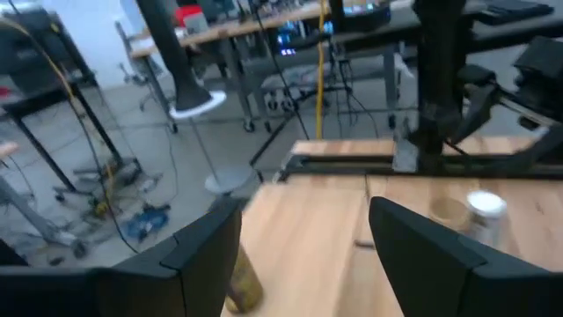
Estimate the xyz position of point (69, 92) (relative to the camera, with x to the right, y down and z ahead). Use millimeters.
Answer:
(-1731, -559, 2274)

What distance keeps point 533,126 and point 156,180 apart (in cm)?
264.1

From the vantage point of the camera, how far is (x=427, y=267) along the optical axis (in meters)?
0.073

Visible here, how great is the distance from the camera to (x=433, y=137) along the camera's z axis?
2.001ft

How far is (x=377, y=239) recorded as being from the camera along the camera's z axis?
101 mm

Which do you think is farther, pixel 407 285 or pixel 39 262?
pixel 39 262

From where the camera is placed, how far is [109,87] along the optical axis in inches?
179.94

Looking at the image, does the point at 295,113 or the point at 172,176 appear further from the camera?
the point at 295,113

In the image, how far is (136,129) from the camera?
3.914m

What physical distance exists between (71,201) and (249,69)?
1.985 metres

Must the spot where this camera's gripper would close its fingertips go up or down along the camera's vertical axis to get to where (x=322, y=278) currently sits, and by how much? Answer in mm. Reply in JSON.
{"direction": "down", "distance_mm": 124}

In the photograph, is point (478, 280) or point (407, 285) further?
point (407, 285)

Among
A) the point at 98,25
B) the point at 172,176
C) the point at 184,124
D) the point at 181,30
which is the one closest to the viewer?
the point at 172,176

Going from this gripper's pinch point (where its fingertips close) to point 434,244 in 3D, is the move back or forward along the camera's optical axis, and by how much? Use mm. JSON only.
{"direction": "back", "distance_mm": 40}

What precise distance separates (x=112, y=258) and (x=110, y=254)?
0.044 m

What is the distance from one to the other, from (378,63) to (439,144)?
173.9 cm

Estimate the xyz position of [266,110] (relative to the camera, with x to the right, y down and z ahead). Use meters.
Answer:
(-0.172, -0.496, 2.786)

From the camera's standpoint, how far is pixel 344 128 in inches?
97.19

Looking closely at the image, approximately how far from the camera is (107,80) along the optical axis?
14.839ft

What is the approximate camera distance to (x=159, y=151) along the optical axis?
309.8 centimetres

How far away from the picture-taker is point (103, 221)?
2.165m

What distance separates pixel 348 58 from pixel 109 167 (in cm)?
239.0

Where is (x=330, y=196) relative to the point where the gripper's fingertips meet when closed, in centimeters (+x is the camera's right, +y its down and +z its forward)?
(6.7, 3.9, 36.0)

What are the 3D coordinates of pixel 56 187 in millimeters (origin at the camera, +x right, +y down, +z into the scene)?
(-2118, 248, 2631)

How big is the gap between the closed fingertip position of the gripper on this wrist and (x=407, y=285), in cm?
4.1

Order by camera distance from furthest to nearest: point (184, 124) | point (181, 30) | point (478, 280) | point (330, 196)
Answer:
point (184, 124), point (181, 30), point (330, 196), point (478, 280)

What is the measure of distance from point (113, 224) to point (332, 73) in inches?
81.26
